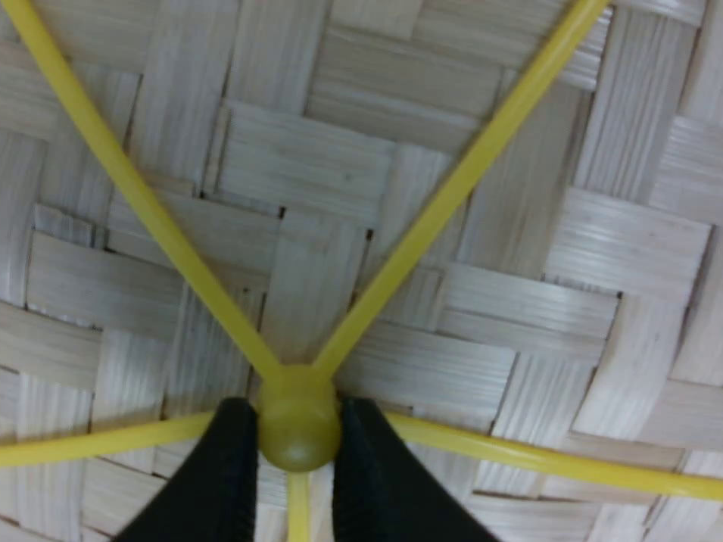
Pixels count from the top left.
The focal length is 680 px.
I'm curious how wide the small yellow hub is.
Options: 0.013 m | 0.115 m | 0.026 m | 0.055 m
0.013 m
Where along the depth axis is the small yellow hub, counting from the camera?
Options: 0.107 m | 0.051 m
0.107 m
